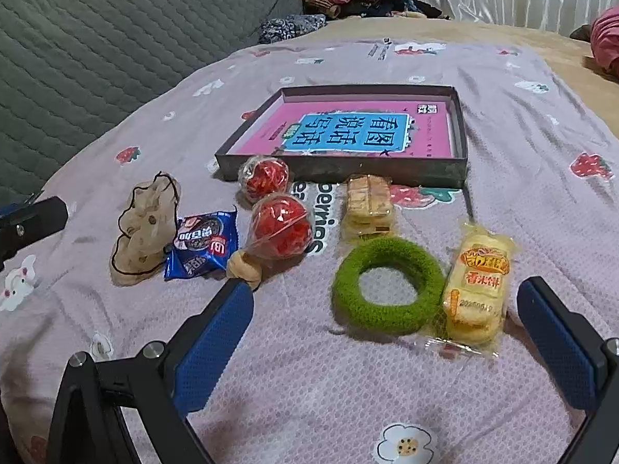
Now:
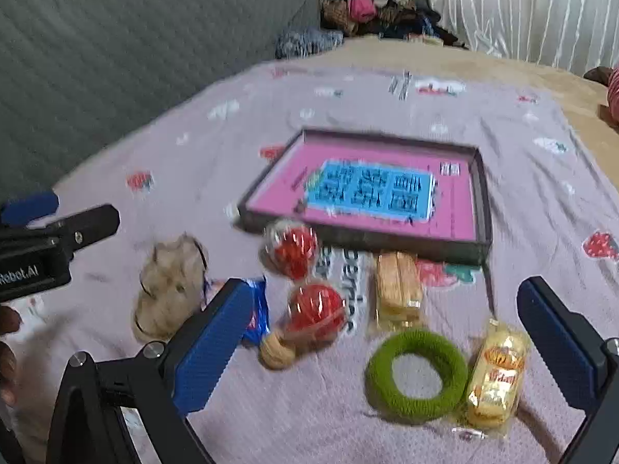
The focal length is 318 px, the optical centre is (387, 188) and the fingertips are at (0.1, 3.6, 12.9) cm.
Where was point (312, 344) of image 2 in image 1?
[277, 262]
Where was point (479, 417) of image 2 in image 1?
[458, 326]
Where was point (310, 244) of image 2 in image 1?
[281, 174]
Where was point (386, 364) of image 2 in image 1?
[352, 275]
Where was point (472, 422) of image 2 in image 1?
[452, 334]
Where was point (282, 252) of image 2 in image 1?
[254, 184]
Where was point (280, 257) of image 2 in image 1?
[252, 189]
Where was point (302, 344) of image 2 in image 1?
[266, 262]
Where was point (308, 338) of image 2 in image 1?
[271, 253]
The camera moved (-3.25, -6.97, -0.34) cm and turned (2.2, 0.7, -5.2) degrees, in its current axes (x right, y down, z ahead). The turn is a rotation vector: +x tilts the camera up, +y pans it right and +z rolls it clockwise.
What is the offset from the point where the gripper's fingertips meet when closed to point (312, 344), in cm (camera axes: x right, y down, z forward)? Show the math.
In image 1: (277, 262)
Lens distortion: too large to triangulate
Depth ≈ 24.4 cm
Right of the camera ≈ -6.4 cm
Down from the camera ≈ 13.3 cm
Offset = (right, down, depth) - fingertips = (-6.4, 13.3, 24.4) - (0.1, 3.6, 12.9) = (-6.5, 9.7, 11.5) cm
Between the fingers? no
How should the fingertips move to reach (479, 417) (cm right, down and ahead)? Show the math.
In image 1: (458, 326)
Lens distortion: too large to triangulate
Depth ≈ 17.8 cm
Right of the camera ≈ 6.6 cm
Down from the camera ≈ 16.5 cm
Offset = (right, down, depth) - fingertips = (6.6, 16.5, 17.8) - (0.1, 3.6, 12.9) = (6.5, 12.9, 4.9) cm
Between the fingers? no
